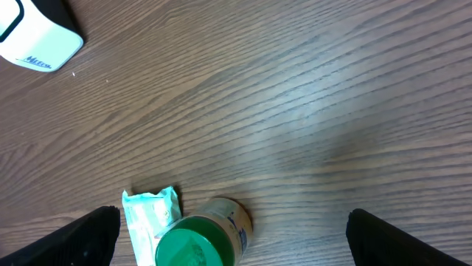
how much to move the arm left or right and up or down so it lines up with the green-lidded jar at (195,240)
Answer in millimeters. Left 31 millimeters and down 87 millimeters.
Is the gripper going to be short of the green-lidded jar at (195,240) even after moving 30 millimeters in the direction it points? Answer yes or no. Yes.
